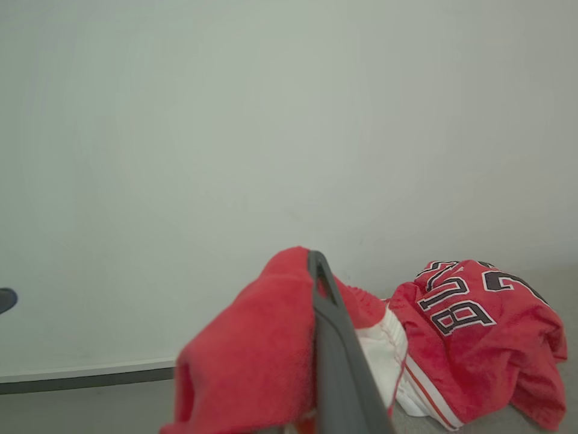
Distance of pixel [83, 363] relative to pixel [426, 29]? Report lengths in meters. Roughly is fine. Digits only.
1.13
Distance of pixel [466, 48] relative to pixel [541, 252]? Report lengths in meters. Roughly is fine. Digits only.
0.56
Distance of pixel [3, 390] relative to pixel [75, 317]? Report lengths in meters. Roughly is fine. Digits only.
0.34
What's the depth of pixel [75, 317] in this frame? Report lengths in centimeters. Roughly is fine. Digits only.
73
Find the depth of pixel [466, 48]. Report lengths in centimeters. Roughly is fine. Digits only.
60
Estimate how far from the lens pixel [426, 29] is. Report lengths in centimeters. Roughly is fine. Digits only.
59
